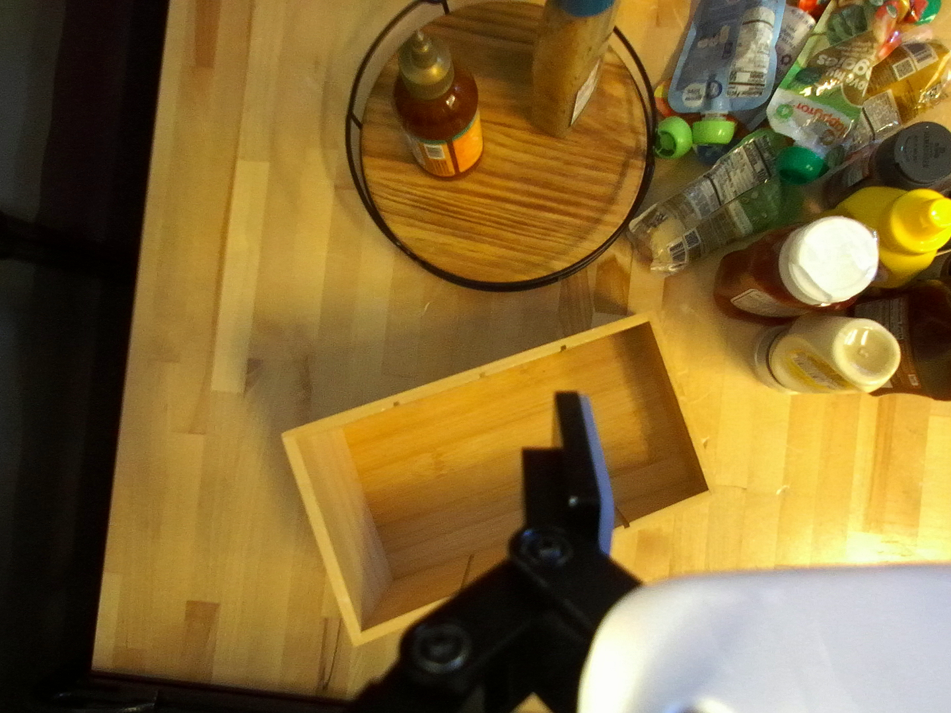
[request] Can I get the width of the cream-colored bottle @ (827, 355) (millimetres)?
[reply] Maybe 53 millimetres.
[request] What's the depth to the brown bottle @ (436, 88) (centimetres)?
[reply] 41.1 centimetres, roughly.
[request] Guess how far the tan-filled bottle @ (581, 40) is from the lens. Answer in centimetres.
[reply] Roughly 40.1 centimetres from the viewpoint.
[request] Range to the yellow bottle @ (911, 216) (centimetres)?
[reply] Somewhere near 43.1 centimetres.
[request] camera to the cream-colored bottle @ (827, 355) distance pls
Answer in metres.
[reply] It's roughly 0.439 metres from the lens.
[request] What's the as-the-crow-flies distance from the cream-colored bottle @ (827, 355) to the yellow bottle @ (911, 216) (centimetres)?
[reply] That's roughly 9.9 centimetres.
